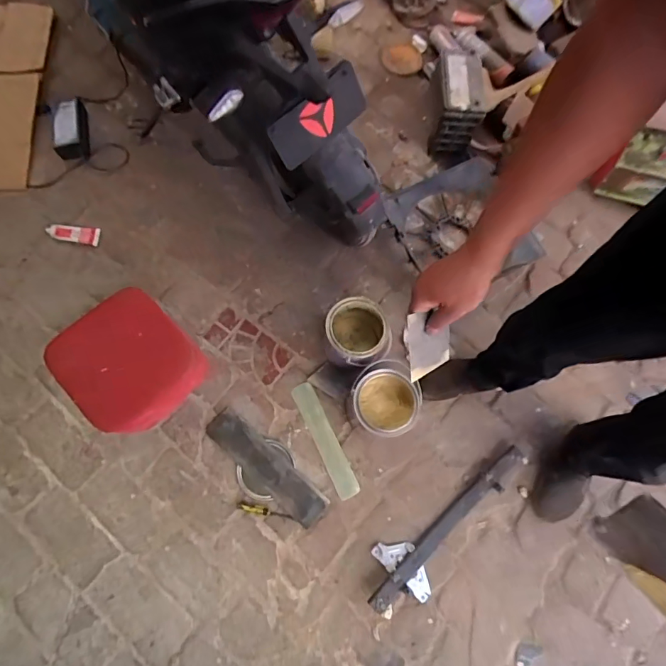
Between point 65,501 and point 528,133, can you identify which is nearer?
point 528,133

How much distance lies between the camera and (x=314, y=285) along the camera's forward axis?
1243 mm

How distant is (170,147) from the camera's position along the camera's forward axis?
4.624 feet

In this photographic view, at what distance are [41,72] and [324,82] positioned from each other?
4.065 feet

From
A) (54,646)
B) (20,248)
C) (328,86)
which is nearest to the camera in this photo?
(328,86)

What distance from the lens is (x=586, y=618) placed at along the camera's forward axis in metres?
1.062

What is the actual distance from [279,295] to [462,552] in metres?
0.817

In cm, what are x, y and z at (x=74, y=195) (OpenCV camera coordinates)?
(-78.8, -42.0, 132.0)

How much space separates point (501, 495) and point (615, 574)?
333 mm

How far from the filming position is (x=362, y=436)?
1.130 meters

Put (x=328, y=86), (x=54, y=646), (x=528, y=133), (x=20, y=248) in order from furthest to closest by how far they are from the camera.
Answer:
1. (x=20, y=248)
2. (x=54, y=646)
3. (x=328, y=86)
4. (x=528, y=133)

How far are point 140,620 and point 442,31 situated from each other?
6.513 ft

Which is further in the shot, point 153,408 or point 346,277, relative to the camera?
point 346,277

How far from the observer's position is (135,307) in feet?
3.231

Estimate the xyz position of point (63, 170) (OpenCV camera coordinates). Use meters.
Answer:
(-0.826, -0.499, 1.324)

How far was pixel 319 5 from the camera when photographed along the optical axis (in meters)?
1.521

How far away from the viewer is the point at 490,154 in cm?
137.0

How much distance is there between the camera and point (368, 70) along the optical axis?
1.494 metres

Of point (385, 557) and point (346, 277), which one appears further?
point (346, 277)

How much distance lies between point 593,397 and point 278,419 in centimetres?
85.3

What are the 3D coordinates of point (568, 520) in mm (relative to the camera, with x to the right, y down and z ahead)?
(603, 479, 1107)

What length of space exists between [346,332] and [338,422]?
0.812 ft

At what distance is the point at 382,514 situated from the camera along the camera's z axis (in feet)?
3.540
